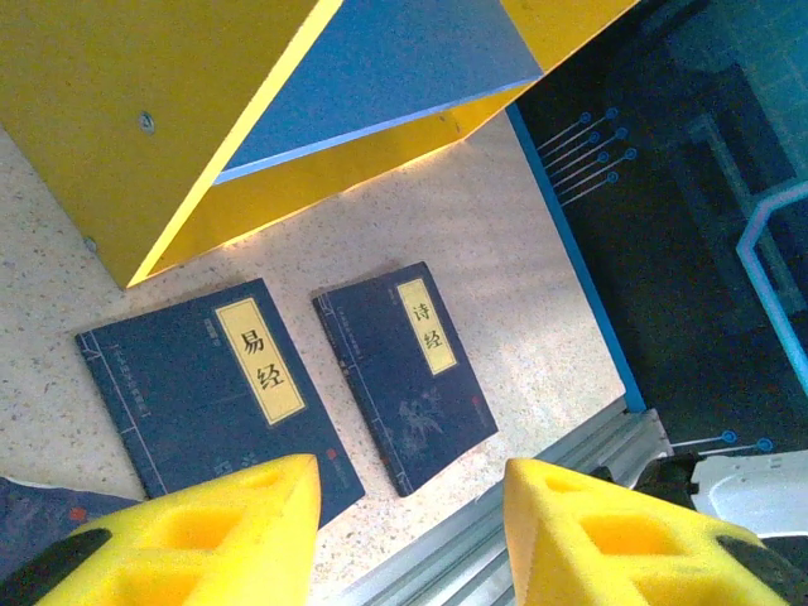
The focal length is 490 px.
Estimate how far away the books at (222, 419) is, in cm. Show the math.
Real size ≈ 12.8 cm
Endpoints: (131, 462), (310, 379)
Size in pixels = √((310 − 131)² + (462 − 379)²) = 197 px
Distance from the camera = focal length × real size ÷ size in pixels = 490 × 12.8 ÷ 197 = 31.8 cm
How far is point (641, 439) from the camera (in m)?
0.722
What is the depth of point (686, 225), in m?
0.718
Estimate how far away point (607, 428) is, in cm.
68.7
